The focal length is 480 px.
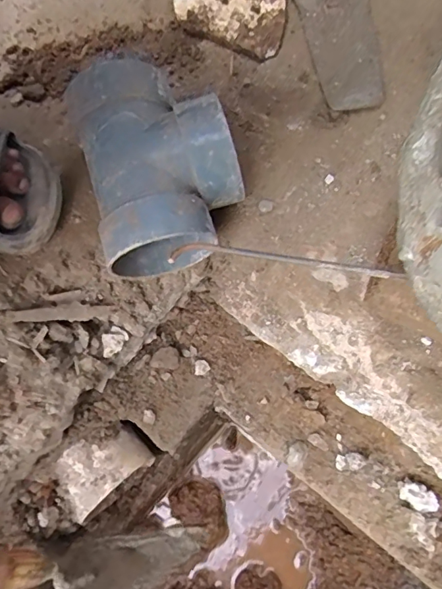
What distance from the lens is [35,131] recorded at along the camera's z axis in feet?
1.706

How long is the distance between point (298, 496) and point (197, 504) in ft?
0.535

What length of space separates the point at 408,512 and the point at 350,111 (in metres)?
0.431

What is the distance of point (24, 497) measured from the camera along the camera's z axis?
0.575 metres

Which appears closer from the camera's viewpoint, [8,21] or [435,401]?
[435,401]

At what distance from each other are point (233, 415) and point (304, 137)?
32.5cm

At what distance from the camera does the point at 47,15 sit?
0.561 m

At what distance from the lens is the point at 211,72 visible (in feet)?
1.691

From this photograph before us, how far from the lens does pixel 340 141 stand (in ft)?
1.567

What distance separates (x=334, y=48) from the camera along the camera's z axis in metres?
0.500

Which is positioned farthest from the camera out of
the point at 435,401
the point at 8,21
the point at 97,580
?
the point at 8,21

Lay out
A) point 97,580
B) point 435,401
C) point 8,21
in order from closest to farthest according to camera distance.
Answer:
point 435,401 → point 97,580 → point 8,21

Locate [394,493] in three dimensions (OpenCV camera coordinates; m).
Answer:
(0.197, 0.223, 0.534)

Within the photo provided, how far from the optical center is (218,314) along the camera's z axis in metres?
0.581

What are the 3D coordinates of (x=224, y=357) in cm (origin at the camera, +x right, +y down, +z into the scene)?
(0.6, 7.7, 59.1)

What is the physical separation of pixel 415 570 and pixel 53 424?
0.415 metres

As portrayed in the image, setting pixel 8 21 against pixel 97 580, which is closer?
pixel 97 580

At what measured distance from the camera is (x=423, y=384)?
40.2cm

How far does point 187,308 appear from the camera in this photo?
22.88 inches

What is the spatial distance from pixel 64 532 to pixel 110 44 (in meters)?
0.566

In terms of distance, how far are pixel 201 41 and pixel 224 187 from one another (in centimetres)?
22.0

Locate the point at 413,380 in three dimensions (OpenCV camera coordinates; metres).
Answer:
(0.167, 0.075, 0.410)

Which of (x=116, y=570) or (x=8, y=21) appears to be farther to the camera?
(x=8, y=21)
